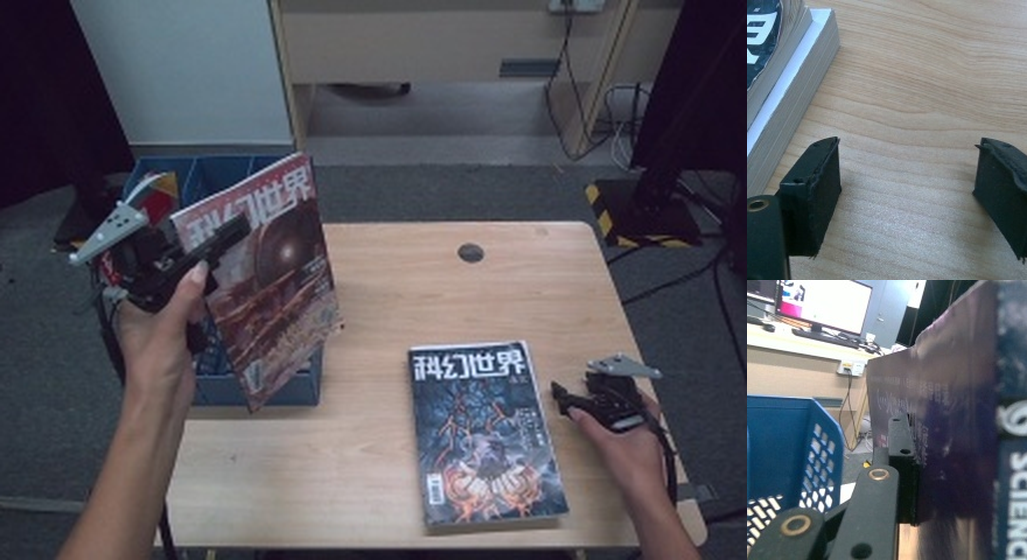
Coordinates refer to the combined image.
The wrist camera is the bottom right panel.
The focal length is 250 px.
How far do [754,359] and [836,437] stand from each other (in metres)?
1.291

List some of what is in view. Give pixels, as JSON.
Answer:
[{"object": "magazine", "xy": [971, 432]}]

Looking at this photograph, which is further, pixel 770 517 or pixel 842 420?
pixel 842 420

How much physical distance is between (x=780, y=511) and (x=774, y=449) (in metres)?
0.099

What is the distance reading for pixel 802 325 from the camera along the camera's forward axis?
1776 mm

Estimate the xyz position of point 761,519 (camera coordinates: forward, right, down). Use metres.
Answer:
(0.332, -0.163, 0.130)

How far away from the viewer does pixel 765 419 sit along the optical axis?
27.5cm

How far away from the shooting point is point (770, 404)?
0.273m

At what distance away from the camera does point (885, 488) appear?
0.230 ft

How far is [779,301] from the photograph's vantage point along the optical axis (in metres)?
1.598

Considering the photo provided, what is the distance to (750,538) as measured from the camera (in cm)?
34.0

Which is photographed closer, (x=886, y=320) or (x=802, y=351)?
(x=802, y=351)

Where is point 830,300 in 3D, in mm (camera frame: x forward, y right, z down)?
(1744, -388, -823)

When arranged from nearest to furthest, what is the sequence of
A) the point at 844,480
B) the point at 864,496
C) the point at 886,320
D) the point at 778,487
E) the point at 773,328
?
the point at 864,496, the point at 778,487, the point at 773,328, the point at 844,480, the point at 886,320

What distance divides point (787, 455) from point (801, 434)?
0.102ft

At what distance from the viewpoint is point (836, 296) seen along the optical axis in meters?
1.753

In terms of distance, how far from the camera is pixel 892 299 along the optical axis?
4884 millimetres

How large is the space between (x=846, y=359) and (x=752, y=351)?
1.732ft
